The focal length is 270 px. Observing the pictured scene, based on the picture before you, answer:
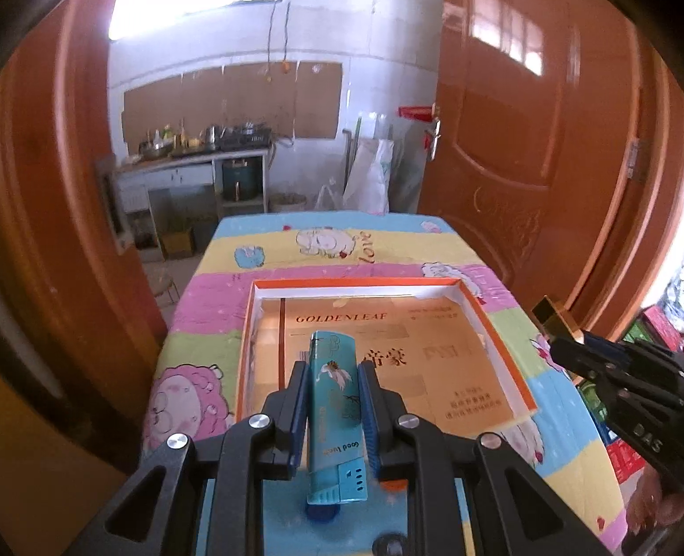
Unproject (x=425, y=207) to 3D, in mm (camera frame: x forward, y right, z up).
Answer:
(1160, 377, 322)

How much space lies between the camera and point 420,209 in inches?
47.31

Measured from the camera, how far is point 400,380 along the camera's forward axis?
270mm

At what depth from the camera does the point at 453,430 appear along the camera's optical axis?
0.735 feet

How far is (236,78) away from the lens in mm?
1519

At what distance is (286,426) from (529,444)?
294mm

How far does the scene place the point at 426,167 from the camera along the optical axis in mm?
1105

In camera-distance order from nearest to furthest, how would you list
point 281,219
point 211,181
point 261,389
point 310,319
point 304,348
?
point 261,389 → point 304,348 → point 310,319 → point 281,219 → point 211,181

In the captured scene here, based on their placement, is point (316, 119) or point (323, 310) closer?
point (323, 310)

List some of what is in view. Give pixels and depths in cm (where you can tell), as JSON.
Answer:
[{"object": "cartoon-print cloth", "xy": [337, 246], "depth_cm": 49.0}, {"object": "blue cap", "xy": [321, 513], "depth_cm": 15.1}, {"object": "black cap", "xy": [391, 545]}, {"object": "teal lighter", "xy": [335, 414], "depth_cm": 10.1}, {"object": "orange cap", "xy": [392, 485], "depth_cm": 18.0}, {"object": "gold lighter", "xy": [551, 315], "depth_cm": 14.0}]

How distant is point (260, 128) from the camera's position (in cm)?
149.8

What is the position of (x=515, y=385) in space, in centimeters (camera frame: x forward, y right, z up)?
(24.9, 20.2, -11.9)

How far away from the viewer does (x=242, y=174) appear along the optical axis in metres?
1.61

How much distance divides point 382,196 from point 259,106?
1.21 m

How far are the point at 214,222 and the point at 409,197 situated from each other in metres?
1.33

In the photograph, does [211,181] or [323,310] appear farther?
[211,181]

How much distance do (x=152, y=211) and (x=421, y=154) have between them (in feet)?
6.02

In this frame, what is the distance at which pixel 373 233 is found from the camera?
1.808 feet
